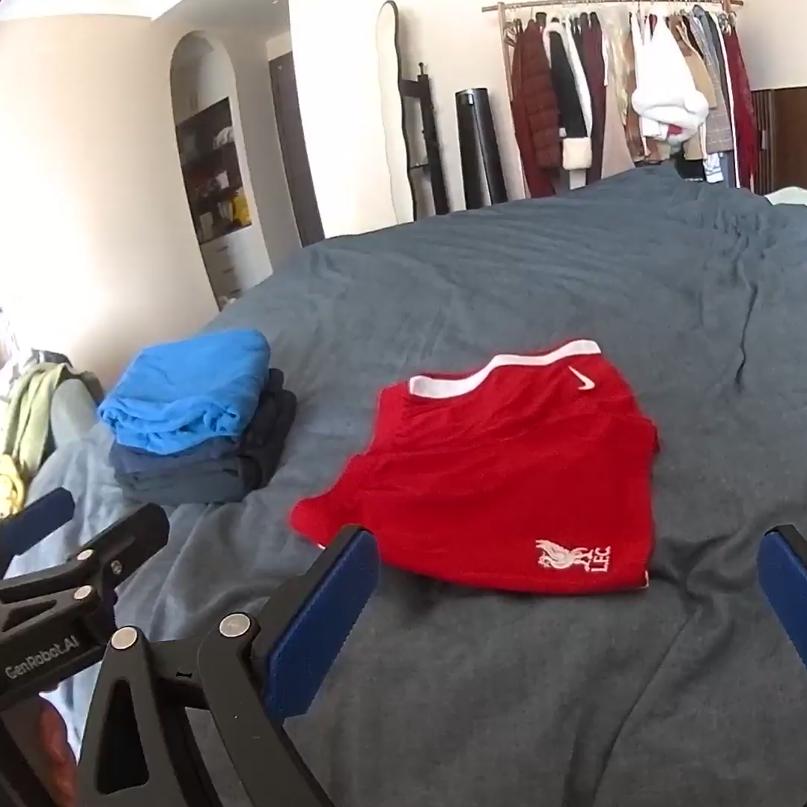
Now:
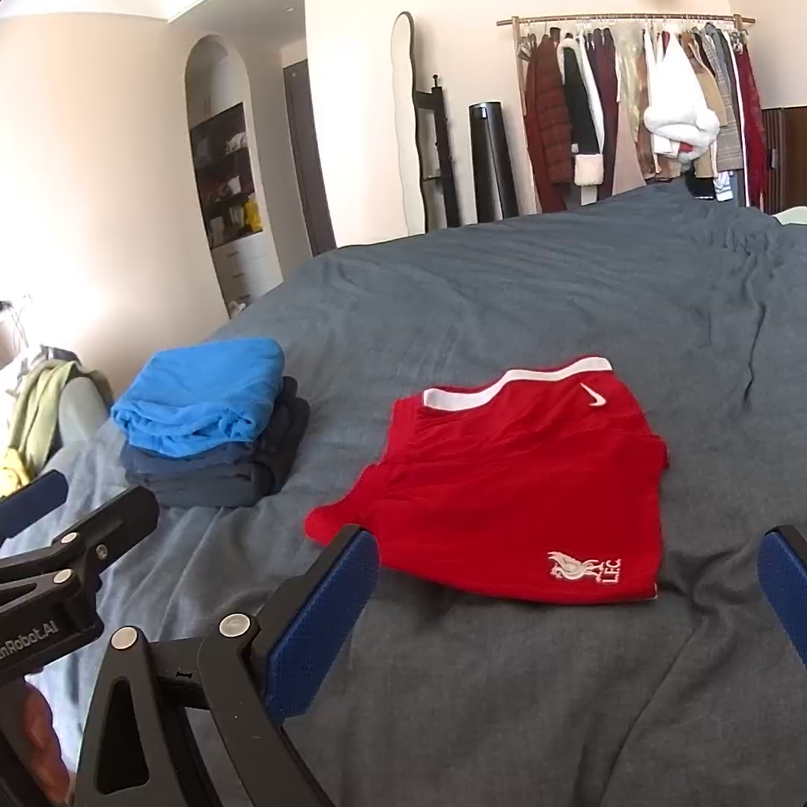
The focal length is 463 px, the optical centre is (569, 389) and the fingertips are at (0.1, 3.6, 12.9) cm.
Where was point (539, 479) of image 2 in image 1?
[527, 465]
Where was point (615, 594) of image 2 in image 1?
[604, 583]
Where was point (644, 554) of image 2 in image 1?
[635, 541]
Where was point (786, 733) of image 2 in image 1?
[785, 724]
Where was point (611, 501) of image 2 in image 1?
[600, 487]
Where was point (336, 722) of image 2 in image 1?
[324, 718]
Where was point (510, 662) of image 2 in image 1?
[499, 654]
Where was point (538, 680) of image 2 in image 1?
[527, 672]
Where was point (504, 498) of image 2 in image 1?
[492, 486]
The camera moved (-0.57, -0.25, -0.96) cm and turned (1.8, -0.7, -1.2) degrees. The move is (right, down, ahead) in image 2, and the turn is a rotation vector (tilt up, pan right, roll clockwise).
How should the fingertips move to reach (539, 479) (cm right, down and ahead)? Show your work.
Match in image 1: (527, 465)
Lens distortion: small
Corrected for the turn = (527, 465) rotated by (-1.8, 0.7, 1.2) degrees = (531, 479)
Shift in x = 531 − 539 = -8 px, too small to triangulate
Depth by eye ≈ 35.9 cm
Right of the camera = (x − centre x) × depth ÷ focal length = (539 − 569) × 35.9 ÷ 463 = -2.3 cm
Down from the camera = (y − centre y) × depth ÷ focal length = (479 − 389) × 35.9 ÷ 463 = 7.0 cm
From the fingertips = (right, down, depth) − fingertips = (-2.3, 7.0, 35.9) − (0.1, 3.6, 12.9) = (-2.4, 3.4, 23.0) cm
Would the fingertips close on that exact spot? no
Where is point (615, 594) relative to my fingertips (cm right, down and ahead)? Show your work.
Match in image 1: (604, 583)
Lens distortion: small
Corrected for the turn = (604, 583) rotated by (-1.8, 0.7, 1.2) degrees = (606, 601)
Shift in x = 606 − 615 = -9 px, too small to triangulate
Depth by eye ≈ 25.7 cm
Right of the camera ≈ 2.7 cm
Down from the camera ≈ 12.2 cm
From the fingertips = (right, down, depth) − fingertips = (2.7, 12.2, 25.7) − (0.1, 3.6, 12.9) = (2.6, 8.6, 12.8) cm
Would the fingertips close on that exact spot? no
